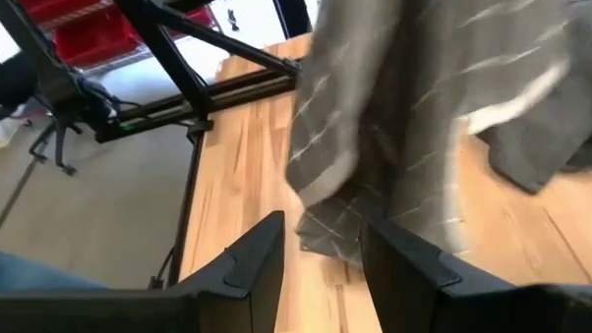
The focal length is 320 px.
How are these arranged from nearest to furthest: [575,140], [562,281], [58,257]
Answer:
[562,281] → [575,140] → [58,257]

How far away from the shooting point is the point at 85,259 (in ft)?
5.19

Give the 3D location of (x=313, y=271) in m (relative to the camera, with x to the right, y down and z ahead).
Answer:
(0.022, 0.138, 0.415)

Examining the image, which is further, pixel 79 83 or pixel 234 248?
pixel 79 83

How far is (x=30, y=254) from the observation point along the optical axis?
5.649 ft

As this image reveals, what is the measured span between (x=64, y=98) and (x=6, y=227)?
75.40 inches

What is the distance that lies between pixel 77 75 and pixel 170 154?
129.5 centimetres

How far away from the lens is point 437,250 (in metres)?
0.07

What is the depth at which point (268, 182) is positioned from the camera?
52.6 centimetres

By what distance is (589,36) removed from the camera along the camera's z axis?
428 mm

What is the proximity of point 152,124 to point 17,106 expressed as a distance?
1.96 metres

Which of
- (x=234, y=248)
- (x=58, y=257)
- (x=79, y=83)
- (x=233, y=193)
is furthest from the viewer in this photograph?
(x=58, y=257)

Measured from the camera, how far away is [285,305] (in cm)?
40.0

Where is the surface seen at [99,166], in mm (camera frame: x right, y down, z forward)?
(-1264, 1, 2030)

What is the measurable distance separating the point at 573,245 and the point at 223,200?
0.47 meters

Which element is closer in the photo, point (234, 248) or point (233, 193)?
point (234, 248)

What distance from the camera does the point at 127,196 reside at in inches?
69.85

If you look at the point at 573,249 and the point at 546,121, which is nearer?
the point at 573,249

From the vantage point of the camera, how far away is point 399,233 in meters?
0.08

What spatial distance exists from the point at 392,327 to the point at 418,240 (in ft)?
0.07

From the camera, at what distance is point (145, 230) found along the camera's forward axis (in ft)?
5.20

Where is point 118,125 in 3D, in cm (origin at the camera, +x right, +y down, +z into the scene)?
(-41.4, -9.6, 73.6)

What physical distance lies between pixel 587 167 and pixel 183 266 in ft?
1.82
